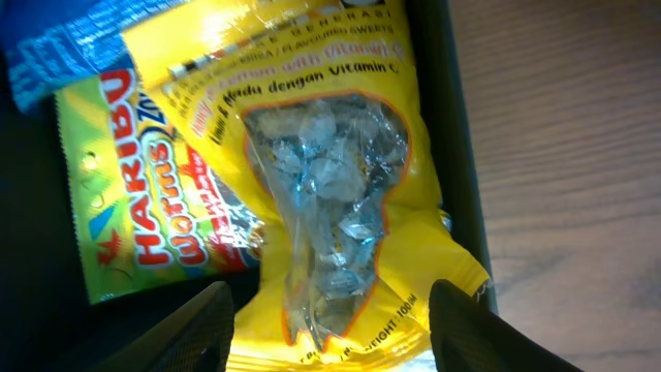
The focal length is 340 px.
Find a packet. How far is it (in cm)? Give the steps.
Location: (168, 230)
Opposite edges: (135, 75), (181, 279)
Size in the image = √((181 − 135)² + (279 − 75)²) = 209 px
Real size ≈ 10.9 cm
Depth = focal length × real size ÷ size in the image = 340 × 10.9 ÷ 209 = 17.7 cm
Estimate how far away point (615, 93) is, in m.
0.168
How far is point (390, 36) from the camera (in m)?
0.116
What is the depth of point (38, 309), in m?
0.153
